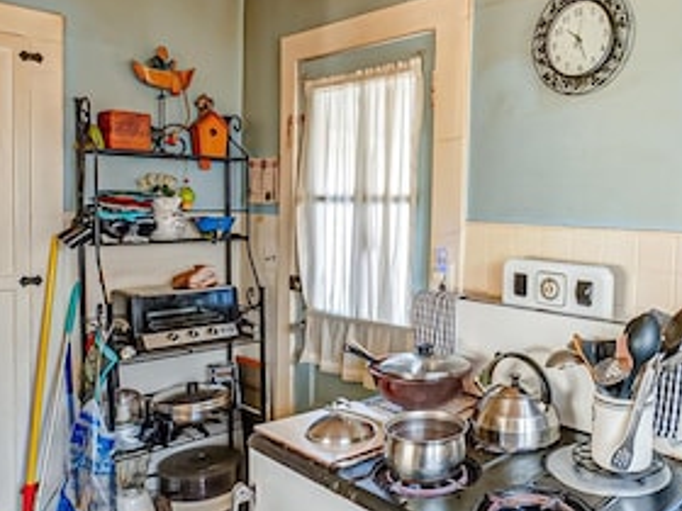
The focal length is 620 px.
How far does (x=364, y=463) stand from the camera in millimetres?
1493

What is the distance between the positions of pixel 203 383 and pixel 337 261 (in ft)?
3.19

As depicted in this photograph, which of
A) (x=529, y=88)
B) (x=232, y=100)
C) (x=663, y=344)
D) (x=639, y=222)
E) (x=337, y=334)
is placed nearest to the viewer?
(x=663, y=344)

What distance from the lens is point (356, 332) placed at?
253 cm

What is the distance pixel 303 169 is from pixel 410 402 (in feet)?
4.30

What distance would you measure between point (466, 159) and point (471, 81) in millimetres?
248

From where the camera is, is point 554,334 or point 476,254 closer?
point 554,334

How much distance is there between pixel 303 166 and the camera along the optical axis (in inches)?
108

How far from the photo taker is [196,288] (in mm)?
2901

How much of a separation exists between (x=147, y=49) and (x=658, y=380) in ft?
8.24

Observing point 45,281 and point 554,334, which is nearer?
point 554,334

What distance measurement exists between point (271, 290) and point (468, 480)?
1814mm

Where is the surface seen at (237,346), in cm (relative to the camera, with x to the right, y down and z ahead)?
(-45, 43, 317)

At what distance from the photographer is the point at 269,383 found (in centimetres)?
310

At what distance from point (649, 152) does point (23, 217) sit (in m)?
2.31

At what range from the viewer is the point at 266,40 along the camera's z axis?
117 inches

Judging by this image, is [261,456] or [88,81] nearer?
[261,456]

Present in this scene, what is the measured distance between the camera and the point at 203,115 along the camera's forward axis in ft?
9.77

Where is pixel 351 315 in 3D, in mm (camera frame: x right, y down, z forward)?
(69, 232, 2515)

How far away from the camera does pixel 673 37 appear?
1387 millimetres

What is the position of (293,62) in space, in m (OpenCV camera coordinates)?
(-0.17, -0.83, 2.76)

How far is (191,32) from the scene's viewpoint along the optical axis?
3012 mm

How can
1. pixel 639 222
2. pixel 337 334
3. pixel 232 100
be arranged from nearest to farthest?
1. pixel 639 222
2. pixel 337 334
3. pixel 232 100
